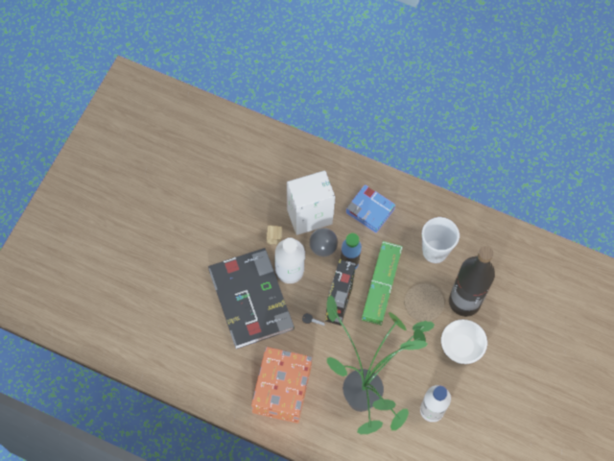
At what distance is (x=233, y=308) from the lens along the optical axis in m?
2.54

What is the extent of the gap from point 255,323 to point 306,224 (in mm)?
259

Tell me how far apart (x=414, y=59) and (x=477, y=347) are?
5.087ft

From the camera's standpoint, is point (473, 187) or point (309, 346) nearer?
point (309, 346)

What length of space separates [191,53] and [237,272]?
144.8cm

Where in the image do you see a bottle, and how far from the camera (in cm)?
(472,283), 238.9 cm

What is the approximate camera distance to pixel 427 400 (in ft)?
7.81

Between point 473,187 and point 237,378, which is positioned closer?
point 237,378

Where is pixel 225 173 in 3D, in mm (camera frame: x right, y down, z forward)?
(-195, -137, 2700)

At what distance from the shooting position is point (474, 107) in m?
3.76

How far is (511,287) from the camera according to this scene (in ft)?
8.52

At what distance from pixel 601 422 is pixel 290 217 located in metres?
0.84

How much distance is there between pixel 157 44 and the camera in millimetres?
3838

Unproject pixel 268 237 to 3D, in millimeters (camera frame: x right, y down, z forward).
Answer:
(-90, 17, 2602)

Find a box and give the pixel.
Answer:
(370, 208)

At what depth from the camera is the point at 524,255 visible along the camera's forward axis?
262.8cm

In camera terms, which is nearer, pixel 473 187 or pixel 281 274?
pixel 281 274

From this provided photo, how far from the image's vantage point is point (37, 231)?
263.4 centimetres

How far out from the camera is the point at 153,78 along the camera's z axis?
2.80 metres
